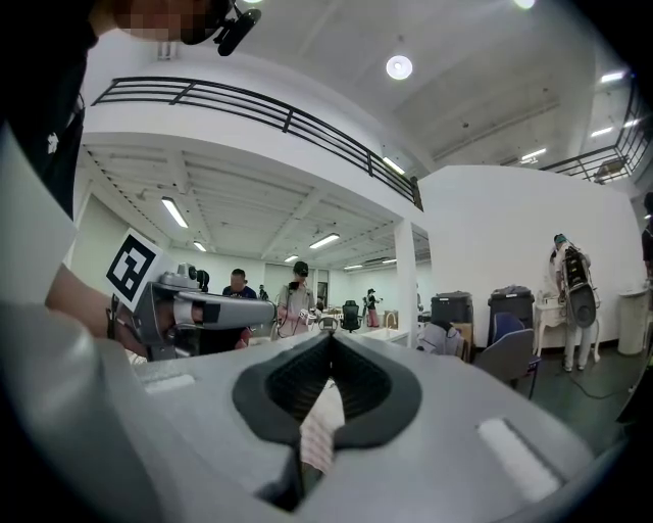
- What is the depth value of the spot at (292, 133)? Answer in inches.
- 68.8 in.
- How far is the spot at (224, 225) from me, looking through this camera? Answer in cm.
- 328.5 cm.
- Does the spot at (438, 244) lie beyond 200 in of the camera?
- No.
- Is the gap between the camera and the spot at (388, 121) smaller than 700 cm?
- Yes.
